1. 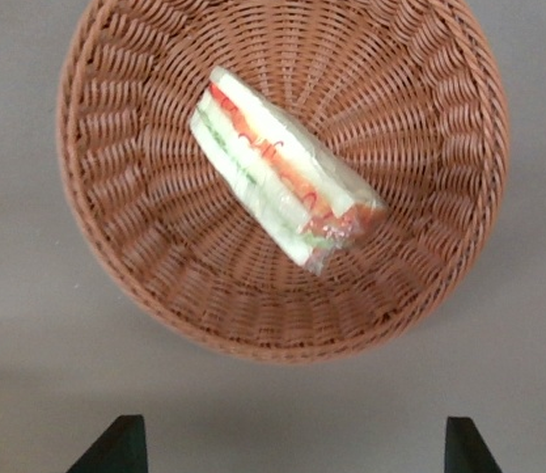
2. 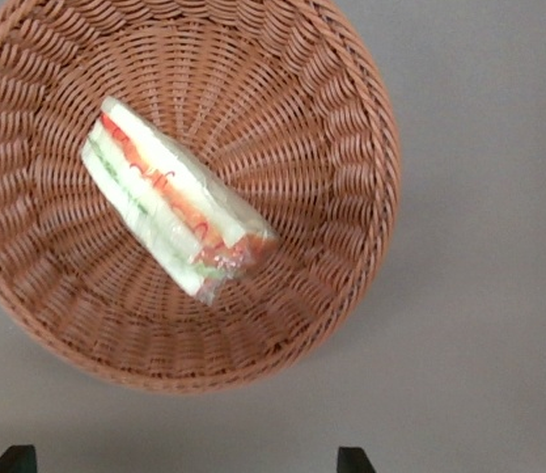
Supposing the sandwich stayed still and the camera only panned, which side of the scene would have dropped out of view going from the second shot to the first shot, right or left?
Right
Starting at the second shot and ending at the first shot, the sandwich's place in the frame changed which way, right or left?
Right
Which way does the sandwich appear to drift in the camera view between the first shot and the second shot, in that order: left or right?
Left
